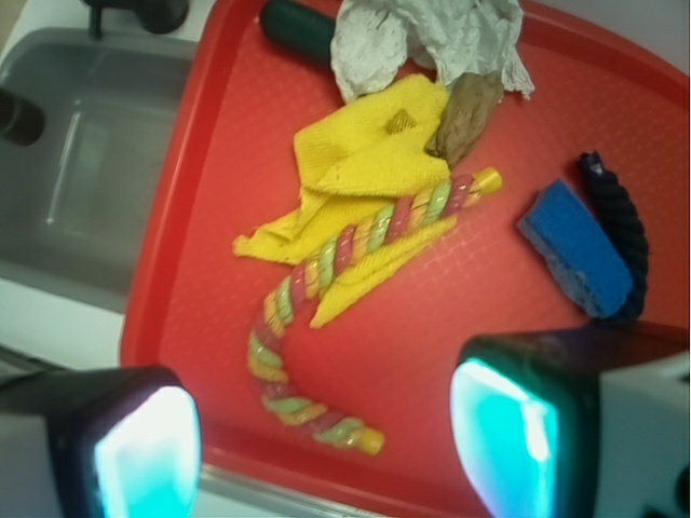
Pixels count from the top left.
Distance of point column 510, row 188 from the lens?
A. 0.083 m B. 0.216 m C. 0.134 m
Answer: B.
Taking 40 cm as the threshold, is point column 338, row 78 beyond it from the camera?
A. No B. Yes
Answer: A.
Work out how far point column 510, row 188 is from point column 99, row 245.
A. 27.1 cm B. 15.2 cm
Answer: A.
